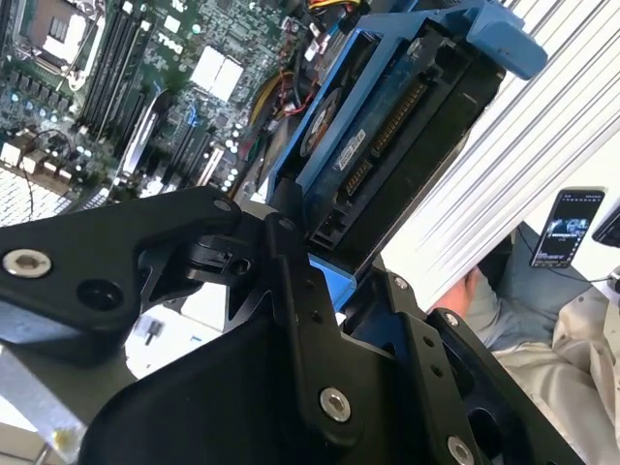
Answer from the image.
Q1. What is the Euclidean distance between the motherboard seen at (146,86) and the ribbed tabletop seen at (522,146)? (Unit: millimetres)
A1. roughly 462 millimetres

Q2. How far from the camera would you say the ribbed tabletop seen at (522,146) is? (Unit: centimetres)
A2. The ribbed tabletop seen at (522,146) sits about 48.8 centimetres away.

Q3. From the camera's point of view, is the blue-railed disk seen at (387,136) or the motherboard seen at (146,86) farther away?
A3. I think the motherboard.

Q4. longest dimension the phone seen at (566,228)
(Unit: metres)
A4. Around 0.165 metres long.

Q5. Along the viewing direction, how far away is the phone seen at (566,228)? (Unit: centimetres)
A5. 67.6 centimetres or so.

